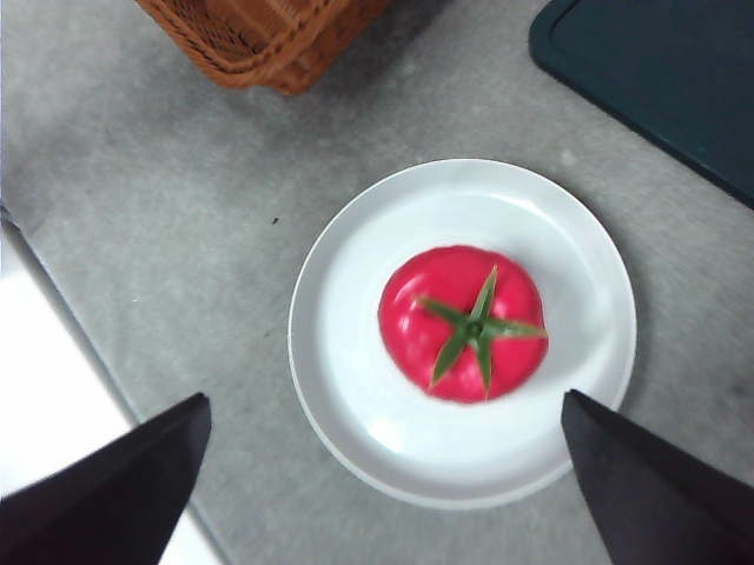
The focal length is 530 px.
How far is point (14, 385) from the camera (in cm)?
38.3
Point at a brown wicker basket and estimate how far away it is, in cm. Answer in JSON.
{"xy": [278, 44], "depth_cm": 31.3}
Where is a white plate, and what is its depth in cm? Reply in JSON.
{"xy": [430, 452], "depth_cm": 28.2}
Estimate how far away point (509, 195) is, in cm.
30.3
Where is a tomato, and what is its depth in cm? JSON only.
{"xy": [462, 324], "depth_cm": 23.6}
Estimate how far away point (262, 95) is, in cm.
38.9
